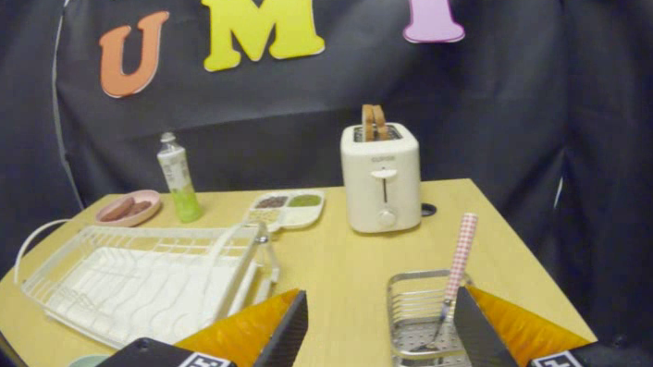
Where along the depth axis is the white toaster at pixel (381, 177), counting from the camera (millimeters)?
441 mm
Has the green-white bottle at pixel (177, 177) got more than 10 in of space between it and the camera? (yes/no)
Yes
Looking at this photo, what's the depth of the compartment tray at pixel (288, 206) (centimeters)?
62.6 cm
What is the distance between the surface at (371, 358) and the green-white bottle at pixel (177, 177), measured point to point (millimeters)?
546 mm
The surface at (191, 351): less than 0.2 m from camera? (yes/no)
Yes
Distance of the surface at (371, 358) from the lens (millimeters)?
256 mm
